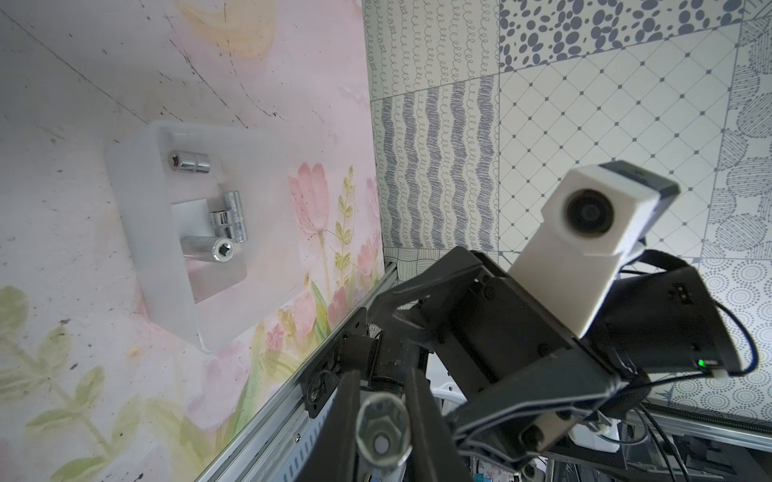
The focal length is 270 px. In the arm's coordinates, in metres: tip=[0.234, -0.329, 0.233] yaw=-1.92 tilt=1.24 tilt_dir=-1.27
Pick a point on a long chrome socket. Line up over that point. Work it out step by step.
Long chrome socket: at (382, 433)
Going straight down, the gripper lands at: (82, 335)
Offset right in the image: about -0.025 m, ignoring height (the point only appears right of the landing spot because of the viewpoint)
Offset up in the image: about 0.001 m
Image right, in the arm's axes = (cos(yaw), sin(yaw)) = (cos(-1.92), sin(-1.92)) = (-0.342, -0.940)
Image up, in the arm's axes = (-sin(yaw), cos(yaw)) = (0.940, -0.342)
Move = offset right * image right + offset up * image up = -0.025 * (-0.342, -0.940) + 0.001 * (0.940, -0.342) = (0.009, 0.023) m
Goal = tip + move = (0.234, -0.329) + (0.009, 0.023) = (0.243, -0.306) m
Length of the move = sqrt(0.009^2 + 0.023^2) = 0.025 m
Lined up before the move (within 0.02 m)? 0.025 >= 0.02, so no
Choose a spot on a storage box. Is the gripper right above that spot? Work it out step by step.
Storage box: at (142, 234)
Going straight down, the gripper lands at: (82, 335)
Offset right in the image: about 0.012 m
Offset up in the image: about 0.064 m
Image right, in the arm's axes = (cos(yaw), sin(yaw)) = (cos(-1.92), sin(-1.92)) = (-0.342, -0.940)
Image up, in the arm's axes = (-sin(yaw), cos(yaw)) = (0.940, -0.342)
Move = offset right * image right + offset up * image up = 0.012 * (-0.342, -0.940) + 0.064 * (0.940, -0.342) = (0.056, -0.033) m
Goal = tip + move = (0.234, -0.329) + (0.056, -0.033) = (0.290, -0.362) m
Length of the move = sqrt(0.056^2 + (-0.033)^2) = 0.065 m
Lined up (within 0.02 m)? 0.065 >= 0.02, so no
